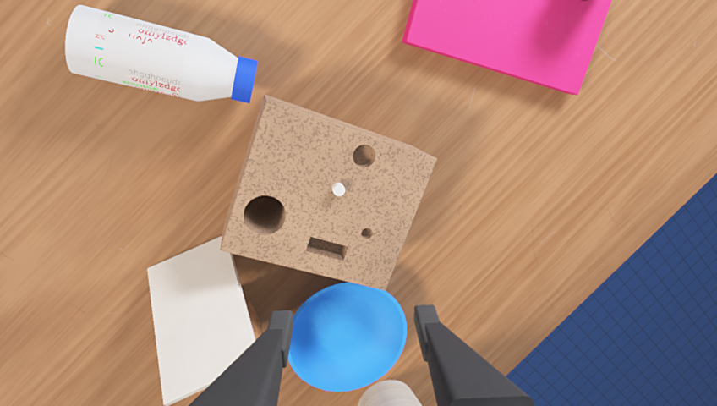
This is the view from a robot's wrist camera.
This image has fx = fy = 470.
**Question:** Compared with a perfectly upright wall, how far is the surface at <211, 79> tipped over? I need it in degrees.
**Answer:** approximately 66 deg

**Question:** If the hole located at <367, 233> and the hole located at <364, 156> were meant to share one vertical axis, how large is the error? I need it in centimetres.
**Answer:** approximately 5.7 centimeters

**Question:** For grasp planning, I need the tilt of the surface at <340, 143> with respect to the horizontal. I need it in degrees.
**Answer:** approximately 0 deg

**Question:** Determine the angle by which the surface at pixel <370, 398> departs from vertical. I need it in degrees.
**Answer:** approximately 6 deg

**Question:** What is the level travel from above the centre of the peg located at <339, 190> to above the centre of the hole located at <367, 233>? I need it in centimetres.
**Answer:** approximately 4.1 centimeters

